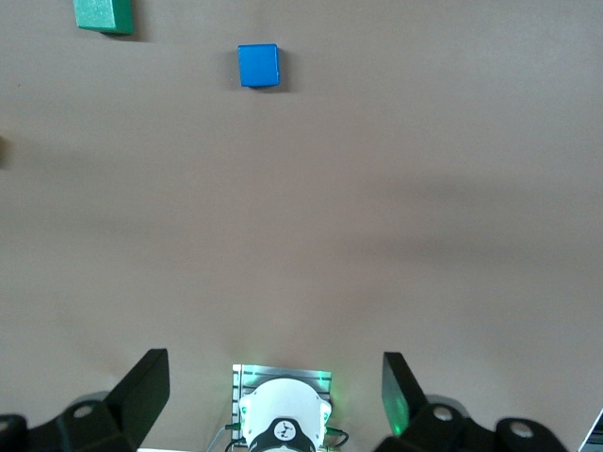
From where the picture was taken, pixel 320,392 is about 0.744 meters away.
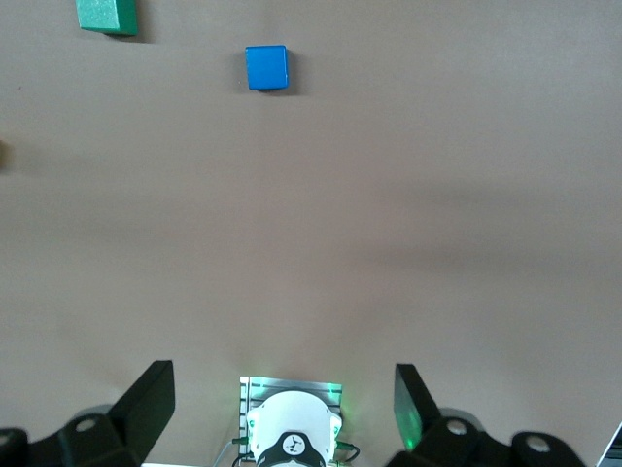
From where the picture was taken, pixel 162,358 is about 0.701 meters away.
